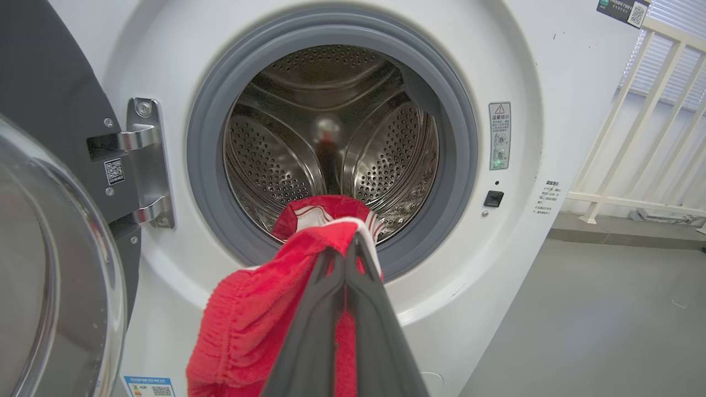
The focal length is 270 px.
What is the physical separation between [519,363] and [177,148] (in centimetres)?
82.6

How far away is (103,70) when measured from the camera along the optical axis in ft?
0.691

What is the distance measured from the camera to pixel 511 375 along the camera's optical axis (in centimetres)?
59.6

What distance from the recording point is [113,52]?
209mm

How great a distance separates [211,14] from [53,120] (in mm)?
139

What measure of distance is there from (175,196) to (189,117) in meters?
0.085

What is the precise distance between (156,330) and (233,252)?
0.478ft

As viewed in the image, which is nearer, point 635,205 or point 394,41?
point 394,41

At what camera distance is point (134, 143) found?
0.749 ft

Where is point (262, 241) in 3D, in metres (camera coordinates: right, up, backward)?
(-0.115, -0.069, -0.357)

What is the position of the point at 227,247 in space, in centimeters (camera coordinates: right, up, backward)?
(-14.2, -6.7, -31.2)

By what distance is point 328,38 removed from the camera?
240 mm

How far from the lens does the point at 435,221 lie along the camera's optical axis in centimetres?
34.0

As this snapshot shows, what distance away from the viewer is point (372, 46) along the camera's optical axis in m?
0.248

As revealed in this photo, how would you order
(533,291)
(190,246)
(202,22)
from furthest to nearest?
1. (533,291)
2. (190,246)
3. (202,22)

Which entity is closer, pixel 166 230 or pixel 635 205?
pixel 166 230

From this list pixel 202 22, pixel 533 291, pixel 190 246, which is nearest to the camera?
pixel 202 22

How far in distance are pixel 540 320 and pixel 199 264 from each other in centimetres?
90.9

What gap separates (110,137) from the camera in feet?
0.694

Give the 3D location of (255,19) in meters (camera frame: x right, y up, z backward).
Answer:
(-0.079, 0.146, -0.225)

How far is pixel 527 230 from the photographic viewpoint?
1.103 ft

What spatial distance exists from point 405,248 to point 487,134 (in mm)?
173

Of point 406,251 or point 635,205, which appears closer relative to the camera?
point 406,251
